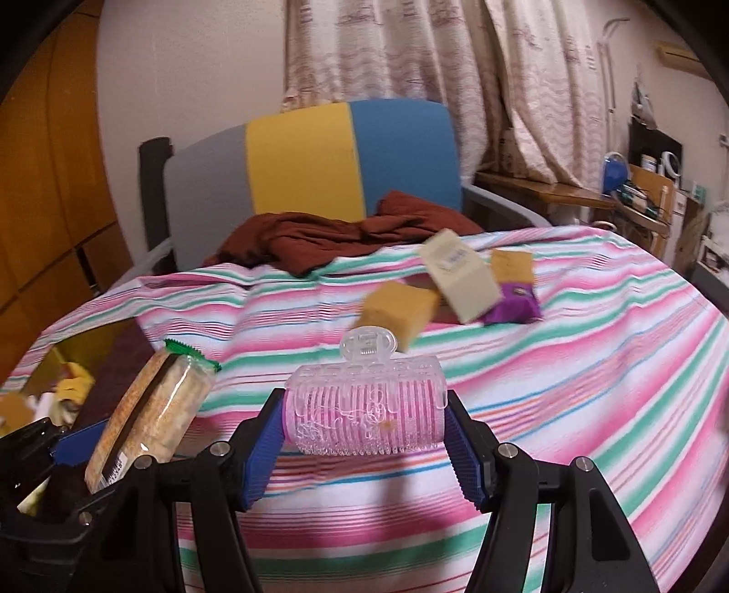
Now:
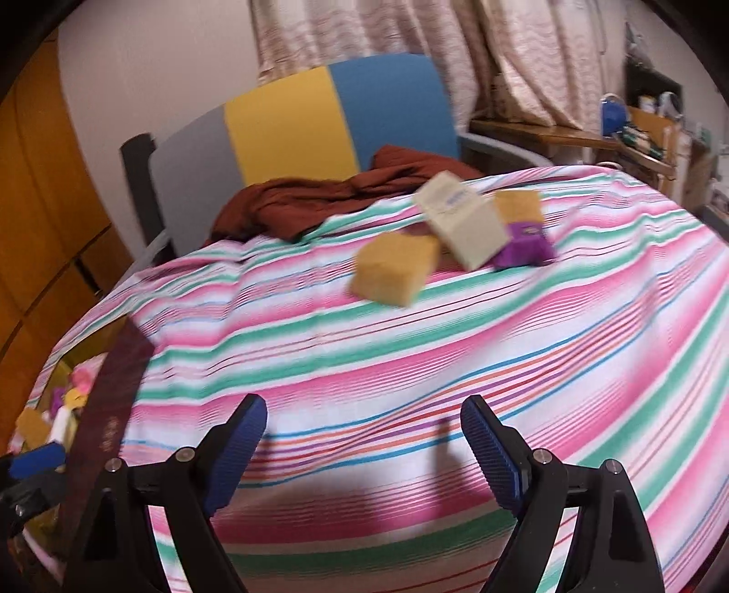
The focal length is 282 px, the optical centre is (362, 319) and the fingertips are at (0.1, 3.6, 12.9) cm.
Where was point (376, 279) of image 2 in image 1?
[376, 323]
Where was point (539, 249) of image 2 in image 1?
[527, 308]
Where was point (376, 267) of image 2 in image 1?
[377, 313]
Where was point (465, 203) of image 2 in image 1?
[463, 262]
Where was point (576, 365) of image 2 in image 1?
[548, 413]
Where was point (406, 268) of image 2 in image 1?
[405, 317]
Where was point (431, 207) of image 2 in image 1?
[433, 262]
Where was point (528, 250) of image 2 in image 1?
[517, 309]
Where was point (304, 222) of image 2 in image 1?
[312, 259]
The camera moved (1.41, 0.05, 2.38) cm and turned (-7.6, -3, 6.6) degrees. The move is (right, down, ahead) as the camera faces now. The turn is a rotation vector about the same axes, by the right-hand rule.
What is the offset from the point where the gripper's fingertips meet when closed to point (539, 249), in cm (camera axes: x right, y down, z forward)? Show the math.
In image 1: (527, 308)
Lens distortion: too large to triangulate
Depth ~ 20.7 cm
Right of the camera ~ 15.6 cm
Down from the camera ~ -6.1 cm
Offset = (right, down, depth) - fingertips = (15.6, -6.1, 20.7) - (0.1, 3.6, 12.9) = (15.5, -9.7, 7.8) cm
Between the fingers? no
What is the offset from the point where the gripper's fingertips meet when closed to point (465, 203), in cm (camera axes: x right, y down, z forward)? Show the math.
In image 1: (463, 262)
Lens distortion: too large to triangulate
Depth ~ 20.7 cm
Right of the camera ~ 8.5 cm
Down from the camera ~ -9.6 cm
Offset = (right, down, depth) - fingertips = (8.5, -9.6, 20.7) - (0.1, 3.6, 12.9) = (8.4, -13.2, 7.8) cm
Between the fingers? no
